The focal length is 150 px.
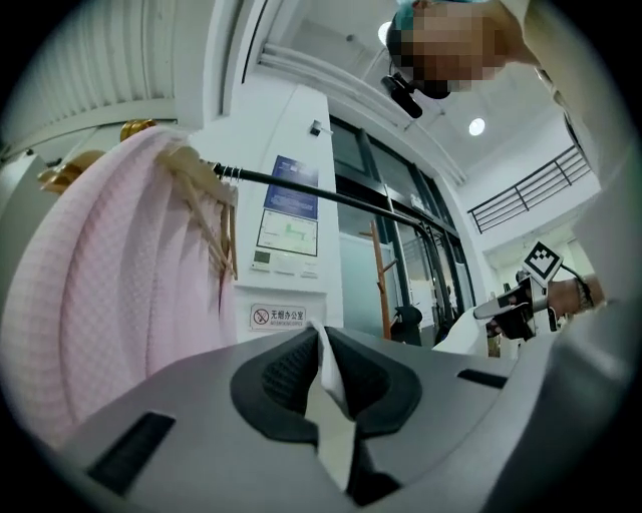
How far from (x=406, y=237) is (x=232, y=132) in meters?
2.168

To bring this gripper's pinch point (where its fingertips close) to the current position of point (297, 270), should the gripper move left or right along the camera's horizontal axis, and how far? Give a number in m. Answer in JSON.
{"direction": "left", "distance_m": 0.105}

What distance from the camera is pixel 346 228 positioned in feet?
4.900

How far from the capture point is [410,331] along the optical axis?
107.7 cm

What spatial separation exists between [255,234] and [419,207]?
2.408m

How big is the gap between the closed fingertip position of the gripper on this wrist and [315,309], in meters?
0.630

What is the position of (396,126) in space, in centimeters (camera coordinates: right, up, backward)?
(175.8, 285.0, -260.5)

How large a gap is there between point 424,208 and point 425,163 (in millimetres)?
2089

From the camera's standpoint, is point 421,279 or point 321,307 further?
point 421,279

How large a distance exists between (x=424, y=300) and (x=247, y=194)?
2030 mm

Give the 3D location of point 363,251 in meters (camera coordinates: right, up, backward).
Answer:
(0.435, 0.012, -1.430)

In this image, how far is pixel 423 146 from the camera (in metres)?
2.894

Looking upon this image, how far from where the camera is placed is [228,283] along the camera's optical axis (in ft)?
1.146

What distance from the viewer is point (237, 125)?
34.77 inches

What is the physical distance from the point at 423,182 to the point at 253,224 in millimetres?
3858

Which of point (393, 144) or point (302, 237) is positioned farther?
point (393, 144)

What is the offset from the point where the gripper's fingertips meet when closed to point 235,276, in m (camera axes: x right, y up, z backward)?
(-0.259, -0.016, -0.314)

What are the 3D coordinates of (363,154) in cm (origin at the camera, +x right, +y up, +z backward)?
(78.7, 172.1, -232.6)

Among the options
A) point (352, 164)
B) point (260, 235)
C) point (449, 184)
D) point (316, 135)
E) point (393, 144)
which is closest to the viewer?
point (260, 235)

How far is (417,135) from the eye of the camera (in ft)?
8.776

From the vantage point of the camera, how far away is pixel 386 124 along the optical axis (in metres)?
2.585

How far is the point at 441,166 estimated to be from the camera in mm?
3286

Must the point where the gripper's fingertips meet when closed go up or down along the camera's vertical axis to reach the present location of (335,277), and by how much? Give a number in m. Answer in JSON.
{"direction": "down", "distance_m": 0.070}

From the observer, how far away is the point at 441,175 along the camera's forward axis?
10.880 ft

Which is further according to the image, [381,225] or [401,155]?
[401,155]

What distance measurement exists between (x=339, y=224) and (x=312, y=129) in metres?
0.928

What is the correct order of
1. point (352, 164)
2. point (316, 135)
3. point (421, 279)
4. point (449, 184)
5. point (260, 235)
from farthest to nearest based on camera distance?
point (449, 184), point (352, 164), point (421, 279), point (316, 135), point (260, 235)
